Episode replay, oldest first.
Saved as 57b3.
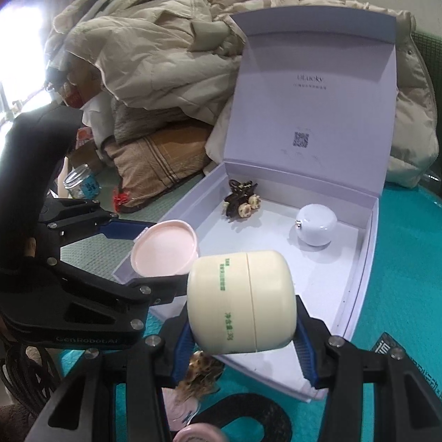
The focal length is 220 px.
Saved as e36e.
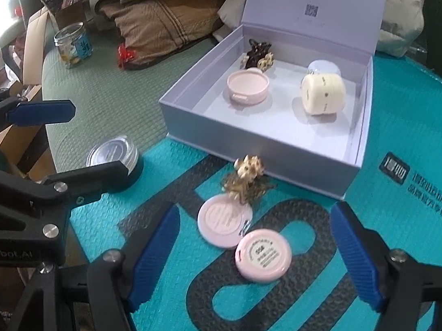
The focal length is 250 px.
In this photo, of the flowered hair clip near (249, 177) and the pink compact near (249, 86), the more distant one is the pink compact.
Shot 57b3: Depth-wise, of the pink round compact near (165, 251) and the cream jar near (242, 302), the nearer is the cream jar.
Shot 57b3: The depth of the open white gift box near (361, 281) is 16.9 centimetres.
